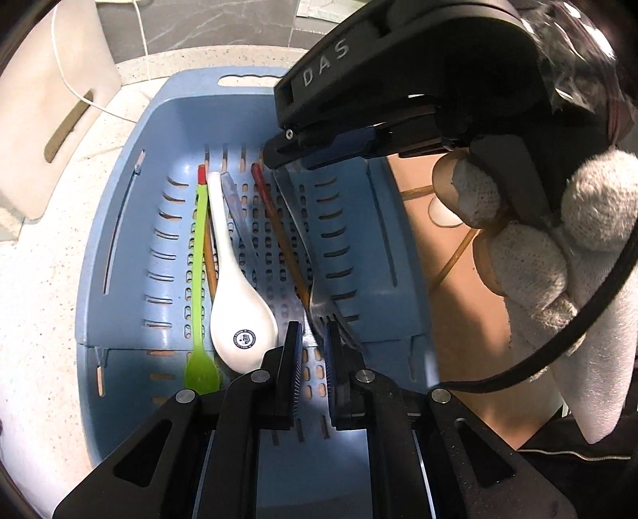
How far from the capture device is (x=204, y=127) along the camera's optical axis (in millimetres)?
172

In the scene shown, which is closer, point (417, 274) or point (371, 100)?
point (371, 100)

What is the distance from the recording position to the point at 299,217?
0.20m

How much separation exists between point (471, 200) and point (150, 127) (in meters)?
0.20

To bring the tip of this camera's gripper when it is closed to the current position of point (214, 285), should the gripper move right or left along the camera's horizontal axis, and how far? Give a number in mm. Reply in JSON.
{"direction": "left", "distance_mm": 72}

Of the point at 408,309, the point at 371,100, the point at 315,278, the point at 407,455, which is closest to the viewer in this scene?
the point at 407,455

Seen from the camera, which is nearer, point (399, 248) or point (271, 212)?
point (399, 248)

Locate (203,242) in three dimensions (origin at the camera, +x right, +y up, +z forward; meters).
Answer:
(-0.087, 0.018, 0.177)

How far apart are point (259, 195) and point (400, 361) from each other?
0.555ft

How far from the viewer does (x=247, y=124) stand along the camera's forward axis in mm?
180

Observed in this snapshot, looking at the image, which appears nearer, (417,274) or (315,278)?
(417,274)

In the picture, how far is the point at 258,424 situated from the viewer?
0.218 feet

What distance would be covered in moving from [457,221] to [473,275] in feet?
0.18

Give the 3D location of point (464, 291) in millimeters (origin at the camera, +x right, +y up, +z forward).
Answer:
(136, -24, 194)

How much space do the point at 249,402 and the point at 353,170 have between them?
175 millimetres

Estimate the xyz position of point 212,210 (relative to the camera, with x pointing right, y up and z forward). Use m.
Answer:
(-0.084, 0.044, 0.183)

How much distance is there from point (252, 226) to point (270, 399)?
146 mm

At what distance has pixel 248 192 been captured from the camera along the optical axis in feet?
0.67

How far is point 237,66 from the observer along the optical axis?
171 mm

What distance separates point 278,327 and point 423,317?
0.323ft

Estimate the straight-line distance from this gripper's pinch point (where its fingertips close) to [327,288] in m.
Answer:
0.06

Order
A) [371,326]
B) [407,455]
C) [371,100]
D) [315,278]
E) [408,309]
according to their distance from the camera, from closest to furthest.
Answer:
[407,455], [371,100], [408,309], [371,326], [315,278]

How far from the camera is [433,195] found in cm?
22.8

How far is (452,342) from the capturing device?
0.17m

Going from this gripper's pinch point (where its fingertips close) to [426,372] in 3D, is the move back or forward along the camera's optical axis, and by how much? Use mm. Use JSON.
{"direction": "back", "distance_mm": 24}

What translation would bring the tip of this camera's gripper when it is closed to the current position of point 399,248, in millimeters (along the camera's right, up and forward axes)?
(48, 44, 3)

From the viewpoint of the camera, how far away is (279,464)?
4.98 inches
